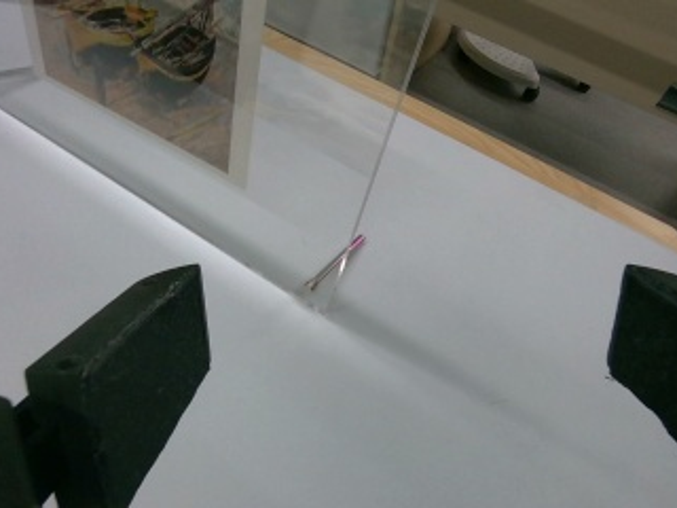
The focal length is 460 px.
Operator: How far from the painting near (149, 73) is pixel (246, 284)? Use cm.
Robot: approx 13.2 cm
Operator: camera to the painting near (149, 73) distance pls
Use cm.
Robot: 26.4 cm.
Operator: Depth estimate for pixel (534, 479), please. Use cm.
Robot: Its depth is about 23.2 cm.
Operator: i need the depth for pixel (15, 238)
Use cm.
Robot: 28.7 cm, roughly.
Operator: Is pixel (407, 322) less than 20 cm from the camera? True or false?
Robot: False.
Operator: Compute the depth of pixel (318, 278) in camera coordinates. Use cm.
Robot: 29.4 cm, roughly.
